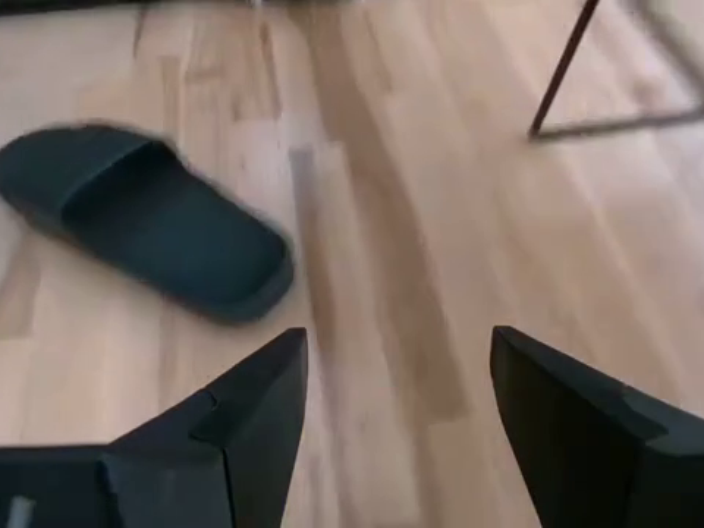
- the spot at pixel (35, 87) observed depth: 42 centimetres
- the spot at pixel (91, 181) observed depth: 30 centimetres
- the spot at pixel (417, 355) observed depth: 30 centimetres
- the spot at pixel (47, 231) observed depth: 32 centimetres
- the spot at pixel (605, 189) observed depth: 37 centimetres
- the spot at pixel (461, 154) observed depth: 38 centimetres
